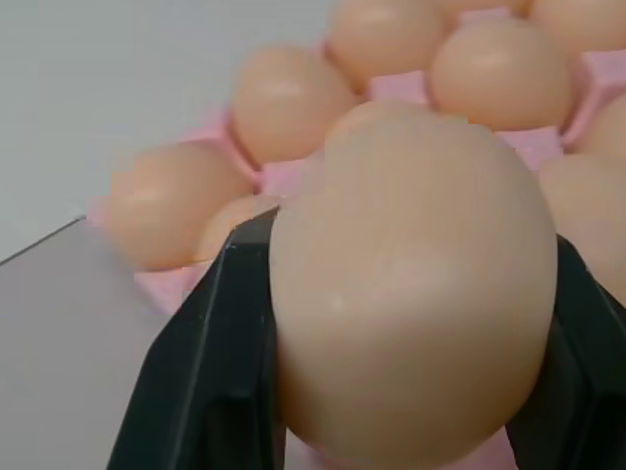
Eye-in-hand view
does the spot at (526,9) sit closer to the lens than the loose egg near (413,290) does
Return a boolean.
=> False
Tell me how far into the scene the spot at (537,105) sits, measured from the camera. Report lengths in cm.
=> 16.1 centimetres
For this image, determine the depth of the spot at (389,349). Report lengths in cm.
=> 6.4 centimetres
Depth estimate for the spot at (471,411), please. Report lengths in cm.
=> 6.7 centimetres
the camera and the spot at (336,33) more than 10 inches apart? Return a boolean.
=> False
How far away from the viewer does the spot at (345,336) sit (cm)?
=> 6.5 centimetres
